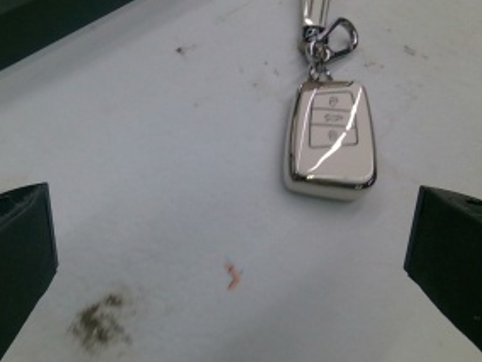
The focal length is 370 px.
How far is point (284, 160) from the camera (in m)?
0.178
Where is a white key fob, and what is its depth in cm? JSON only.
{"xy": [330, 164], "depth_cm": 16.8}
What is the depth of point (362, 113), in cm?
18.2
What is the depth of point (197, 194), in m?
0.175
